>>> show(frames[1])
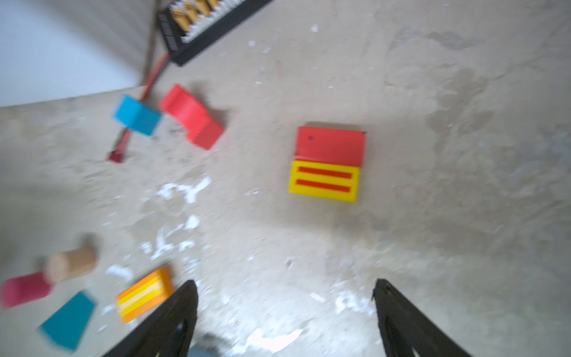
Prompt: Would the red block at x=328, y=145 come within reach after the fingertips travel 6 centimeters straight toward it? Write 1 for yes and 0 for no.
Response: 0

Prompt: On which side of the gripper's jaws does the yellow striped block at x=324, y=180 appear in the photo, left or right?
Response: right

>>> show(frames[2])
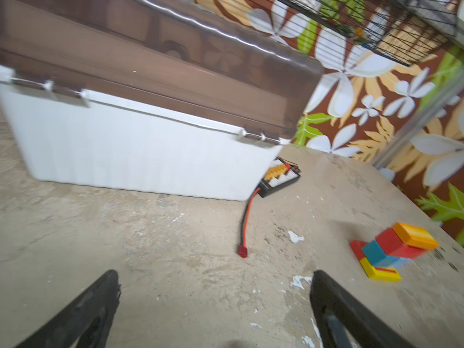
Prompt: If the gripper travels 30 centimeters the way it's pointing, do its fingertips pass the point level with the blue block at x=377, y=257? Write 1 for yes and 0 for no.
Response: 1

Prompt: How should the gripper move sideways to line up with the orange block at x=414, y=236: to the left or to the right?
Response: right

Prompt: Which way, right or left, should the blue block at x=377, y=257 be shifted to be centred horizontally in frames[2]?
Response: left

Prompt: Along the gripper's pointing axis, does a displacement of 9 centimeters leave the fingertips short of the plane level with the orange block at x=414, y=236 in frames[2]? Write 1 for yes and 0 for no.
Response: 1

